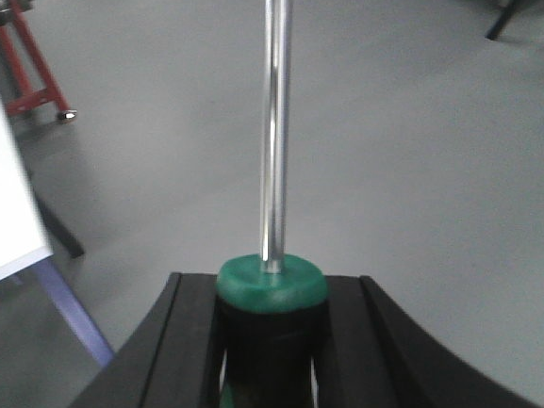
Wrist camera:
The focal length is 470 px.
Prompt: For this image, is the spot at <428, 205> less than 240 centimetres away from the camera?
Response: yes

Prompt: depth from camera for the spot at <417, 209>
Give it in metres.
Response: It's about 1.467 metres away.

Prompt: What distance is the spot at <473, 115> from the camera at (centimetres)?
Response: Looks like 170.9 centimetres.

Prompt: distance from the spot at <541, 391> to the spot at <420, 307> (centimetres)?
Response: My estimate is 32.2 centimetres.

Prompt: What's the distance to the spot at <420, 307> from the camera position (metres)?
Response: Depth: 1.272 metres.

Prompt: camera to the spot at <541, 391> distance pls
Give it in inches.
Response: It's roughly 44.1 inches from the lens.

